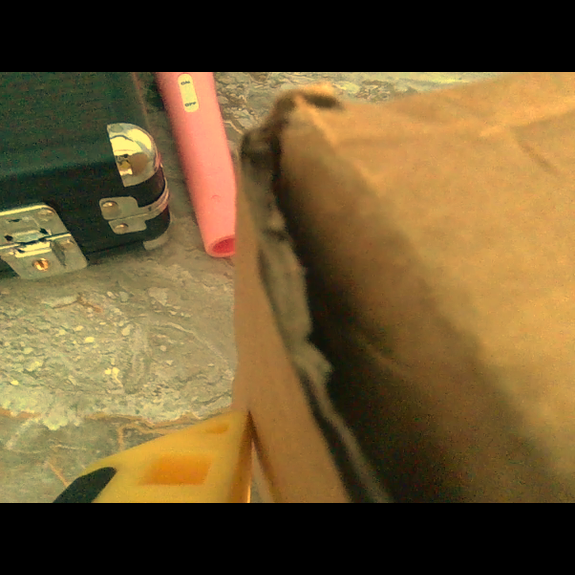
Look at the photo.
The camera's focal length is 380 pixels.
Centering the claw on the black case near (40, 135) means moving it 8.1 cm left and 6.4 cm up.
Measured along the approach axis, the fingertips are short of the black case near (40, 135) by 6.6 cm.
